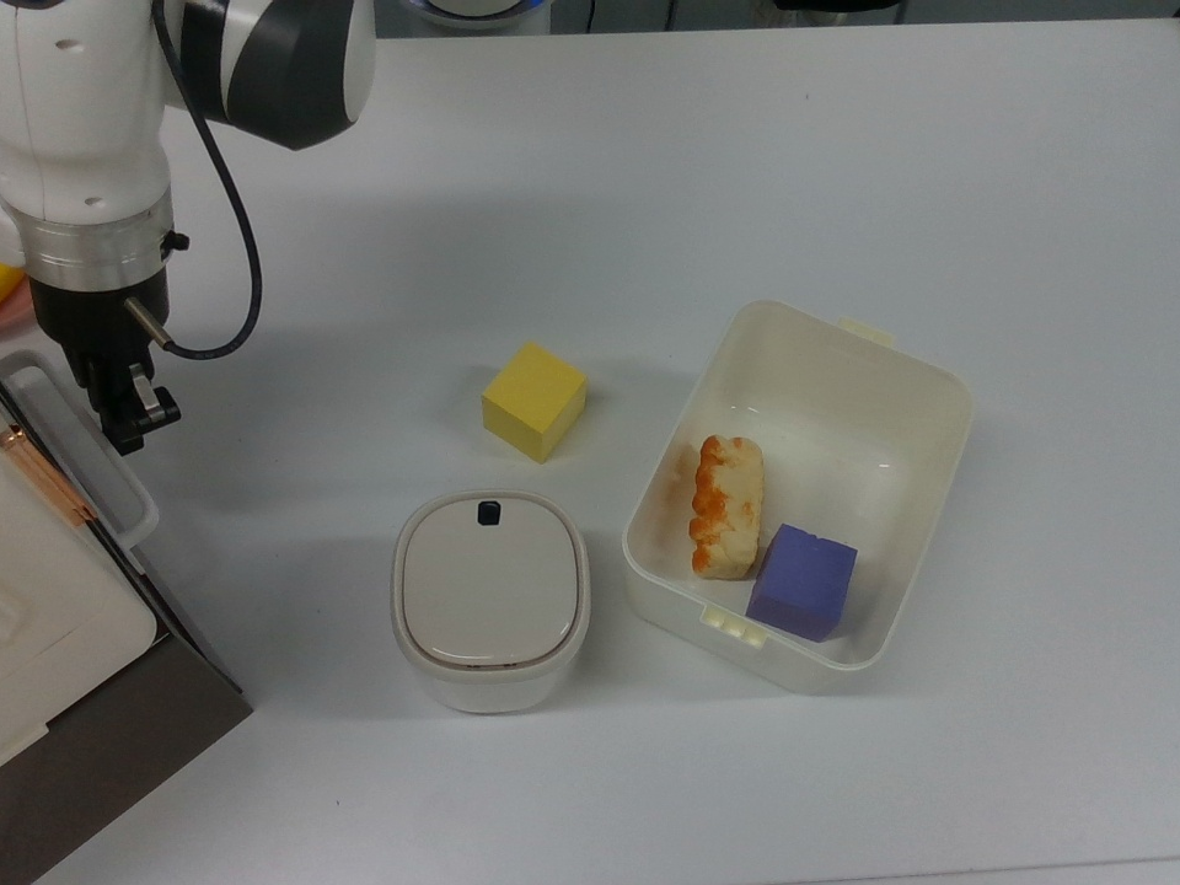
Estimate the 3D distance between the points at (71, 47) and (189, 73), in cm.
9.1
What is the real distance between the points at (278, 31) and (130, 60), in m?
0.081
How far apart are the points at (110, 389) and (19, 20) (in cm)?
25.8
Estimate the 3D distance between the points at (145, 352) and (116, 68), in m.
0.196
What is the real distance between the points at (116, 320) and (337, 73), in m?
0.190
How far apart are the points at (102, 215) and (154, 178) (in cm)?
3.4
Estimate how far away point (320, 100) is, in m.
0.582
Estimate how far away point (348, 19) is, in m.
0.574
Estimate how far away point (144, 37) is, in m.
0.514
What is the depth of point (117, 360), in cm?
64.8
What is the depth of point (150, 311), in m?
0.637
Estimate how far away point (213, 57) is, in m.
0.567
